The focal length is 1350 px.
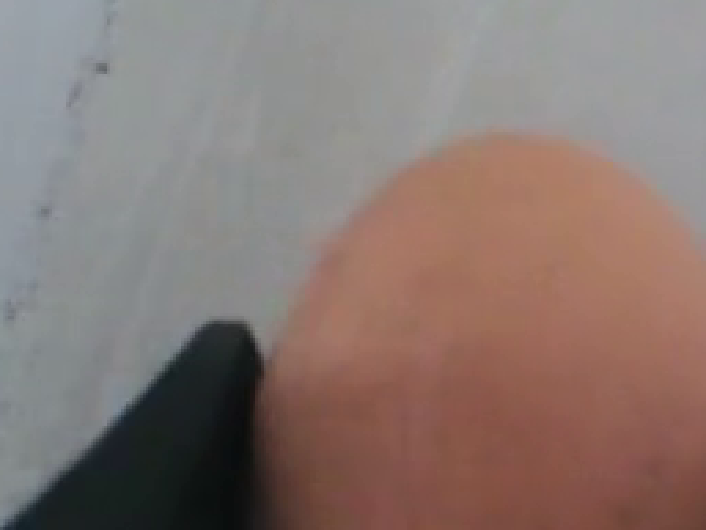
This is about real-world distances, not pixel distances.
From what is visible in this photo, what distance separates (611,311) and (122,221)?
0.071 meters

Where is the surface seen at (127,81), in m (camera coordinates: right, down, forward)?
(-0.025, -0.021, 0.157)

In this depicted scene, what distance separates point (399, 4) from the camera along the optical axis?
155 millimetres

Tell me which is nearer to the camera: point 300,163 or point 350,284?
point 350,284

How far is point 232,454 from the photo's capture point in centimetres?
10.7

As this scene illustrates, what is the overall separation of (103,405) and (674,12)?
0.079 meters

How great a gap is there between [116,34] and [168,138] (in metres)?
0.013

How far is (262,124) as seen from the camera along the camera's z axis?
0.516 ft

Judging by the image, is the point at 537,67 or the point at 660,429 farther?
the point at 537,67

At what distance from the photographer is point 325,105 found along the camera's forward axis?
15.7cm

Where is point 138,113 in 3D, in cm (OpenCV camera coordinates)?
(-2.4, -1.7, 15.7)

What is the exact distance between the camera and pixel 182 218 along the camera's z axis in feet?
0.521

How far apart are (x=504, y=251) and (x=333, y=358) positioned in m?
0.016

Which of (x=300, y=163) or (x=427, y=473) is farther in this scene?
(x=300, y=163)

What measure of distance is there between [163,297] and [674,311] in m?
0.071

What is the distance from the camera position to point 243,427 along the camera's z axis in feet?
0.361

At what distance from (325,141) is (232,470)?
0.058 metres

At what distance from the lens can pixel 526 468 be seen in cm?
10.3

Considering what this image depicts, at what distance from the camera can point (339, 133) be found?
0.157m

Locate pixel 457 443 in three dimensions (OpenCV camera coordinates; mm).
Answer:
(8, 13, 103)

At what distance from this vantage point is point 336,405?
107 millimetres
